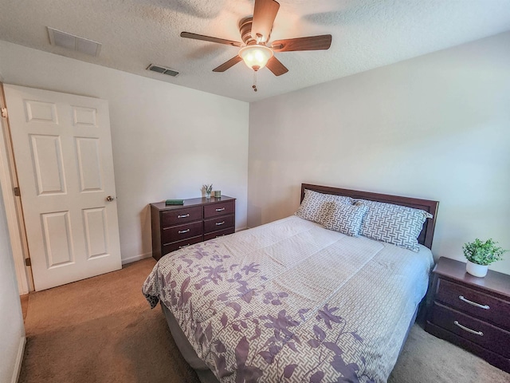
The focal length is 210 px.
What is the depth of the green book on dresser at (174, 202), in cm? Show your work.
Edges: (165, 202), (184, 202)
Physical size ~ 27.2 cm
Apparent size = 184 - 165 = 19 px
Distance from the camera = focal length * physical size / apparent size = 210 * 27.2 / 19 = 300.6 cm
